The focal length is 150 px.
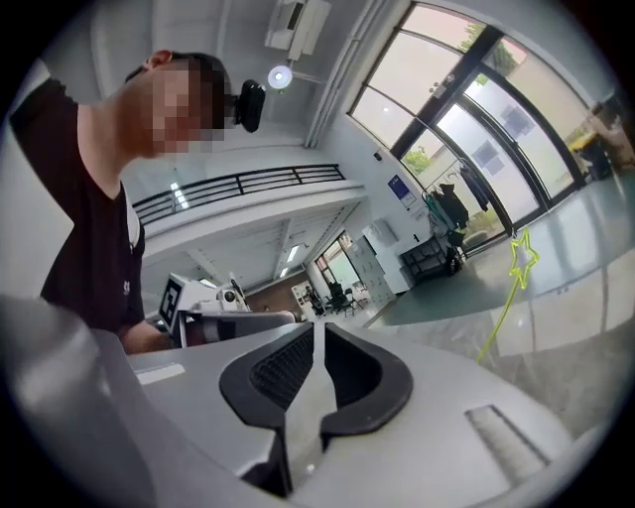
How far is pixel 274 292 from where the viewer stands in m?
5.594

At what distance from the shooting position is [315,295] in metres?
5.488

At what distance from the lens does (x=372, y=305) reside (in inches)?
158.39

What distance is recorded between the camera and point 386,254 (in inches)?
118.21

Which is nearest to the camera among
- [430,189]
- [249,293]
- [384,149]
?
[430,189]

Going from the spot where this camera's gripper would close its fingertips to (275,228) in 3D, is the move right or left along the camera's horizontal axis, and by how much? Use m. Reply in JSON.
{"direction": "left", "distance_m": 0.968}

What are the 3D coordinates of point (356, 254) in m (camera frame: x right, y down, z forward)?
(0.980, 0.089, 3.816)

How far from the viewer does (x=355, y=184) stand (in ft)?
10.821

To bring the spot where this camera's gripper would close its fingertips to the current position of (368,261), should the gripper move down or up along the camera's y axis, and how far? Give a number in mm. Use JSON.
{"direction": "down", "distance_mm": 200}

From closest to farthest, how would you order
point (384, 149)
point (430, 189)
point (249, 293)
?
point (430, 189) < point (384, 149) < point (249, 293)

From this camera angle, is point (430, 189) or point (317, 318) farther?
point (317, 318)

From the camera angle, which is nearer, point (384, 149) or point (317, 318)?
point (384, 149)

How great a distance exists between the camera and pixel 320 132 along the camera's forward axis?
3517 mm

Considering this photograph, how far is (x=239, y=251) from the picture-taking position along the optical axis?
3318 millimetres

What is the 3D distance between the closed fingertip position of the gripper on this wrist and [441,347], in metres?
0.351

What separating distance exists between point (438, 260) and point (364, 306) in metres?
2.656

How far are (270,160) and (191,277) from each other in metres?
3.508

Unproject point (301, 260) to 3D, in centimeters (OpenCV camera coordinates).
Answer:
(-68.6, 36.2, 573.5)

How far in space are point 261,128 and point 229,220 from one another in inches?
130.15

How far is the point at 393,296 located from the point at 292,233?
296.1 centimetres

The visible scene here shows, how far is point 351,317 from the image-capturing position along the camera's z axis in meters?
4.084

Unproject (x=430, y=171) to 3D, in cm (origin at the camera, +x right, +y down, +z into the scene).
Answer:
(212.2, -152.7, 227.5)

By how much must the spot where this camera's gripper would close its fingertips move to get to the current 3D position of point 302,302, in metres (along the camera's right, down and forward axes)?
(-0.622, 1.865, 5.328)

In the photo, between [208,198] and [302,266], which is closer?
[208,198]

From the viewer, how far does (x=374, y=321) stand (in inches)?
102.61

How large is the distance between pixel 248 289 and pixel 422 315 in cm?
562.0

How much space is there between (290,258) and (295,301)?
6.263ft
